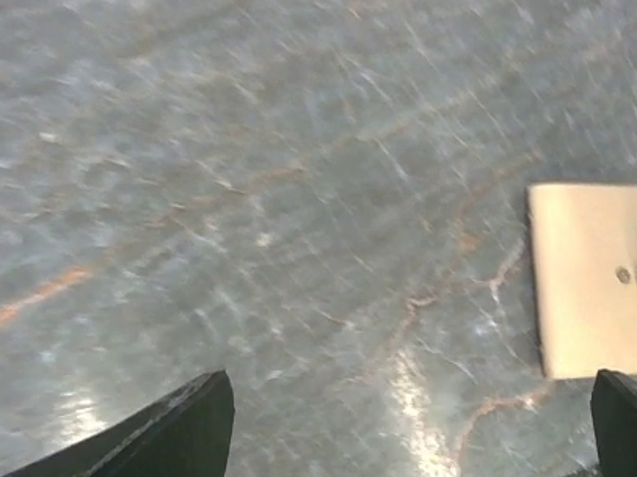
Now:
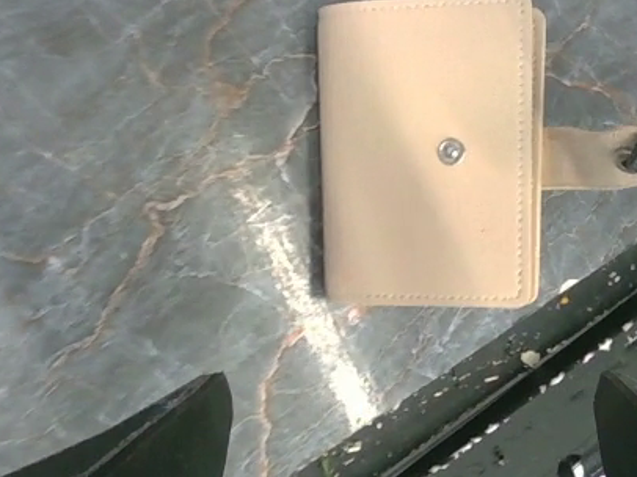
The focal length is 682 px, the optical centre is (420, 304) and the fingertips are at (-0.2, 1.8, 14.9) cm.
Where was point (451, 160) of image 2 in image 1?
[623, 281]
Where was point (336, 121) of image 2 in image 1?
[546, 251]
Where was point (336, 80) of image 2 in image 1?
[544, 227]
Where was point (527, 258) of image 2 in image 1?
out of view
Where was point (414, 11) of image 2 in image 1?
[592, 191]
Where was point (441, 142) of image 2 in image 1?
[615, 268]
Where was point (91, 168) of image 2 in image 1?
[381, 272]
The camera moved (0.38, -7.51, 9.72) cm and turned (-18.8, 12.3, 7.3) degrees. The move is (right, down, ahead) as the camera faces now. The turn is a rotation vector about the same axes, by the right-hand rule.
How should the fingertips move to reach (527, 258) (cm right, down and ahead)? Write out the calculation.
Same point in image 1: out of view, so can't triangulate
Depth: about 22.8 cm
Right of the camera = (x - centre x) * depth / focal length = (527 - 420) * 22.8 / 682 = 3.6 cm
Down from the camera = (y - centre y) * depth / focal length = (258 - 304) * 22.8 / 682 = -1.5 cm
From the fingertips = (right, down, depth) - fingertips = (3.6, -1.5, 22.8) - (-0.2, 1.8, 14.9) = (3.8, -3.3, 7.9) cm
Would the fingertips close on that exact spot? no
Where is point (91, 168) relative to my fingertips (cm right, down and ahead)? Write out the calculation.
Same point in image 1: (381, 272)
Lens distortion: small
Corrected for the turn = (381, 272) rotated by (18.8, -12.3, -7.3) degrees = (201, 45)
Parallax in y = 45 - 168 = -123 px
Pixels from centre = 45 - 304 = -259 px
Depth = (focal length * move down - pixels from centre * move ahead) / parallax = (682 * (-7.51) - (-259) * 9.72) / (-123) = (-5121.82 - (-2517.48)) / (-123) = -2604.34 / (-123) = 21.2 cm
Right of the camera = (x - centre x) * depth / focal length = (91 - 420) * 21.2 / 682 = -10.2 cm
Down from the camera = (y - centre y) * depth / focal length = (168 - 304) * 21.2 / 682 = -4.2 cm
From the fingertips = (right, down, depth) - fingertips = (-10.2, -4.2, 21.2) - (-0.2, 1.8, 14.9) = (-10.0, -6.0, 6.3) cm
Would the fingertips close on that exact spot? no
